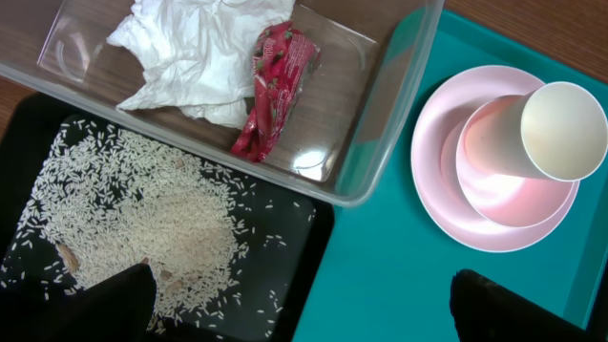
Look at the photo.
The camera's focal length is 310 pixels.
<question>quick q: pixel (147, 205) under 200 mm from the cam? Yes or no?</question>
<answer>No.</answer>
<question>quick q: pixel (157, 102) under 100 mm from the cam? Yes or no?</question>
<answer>No.</answer>
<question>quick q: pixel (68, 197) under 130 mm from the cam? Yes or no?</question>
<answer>No.</answer>
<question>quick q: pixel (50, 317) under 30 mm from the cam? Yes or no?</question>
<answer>No.</answer>
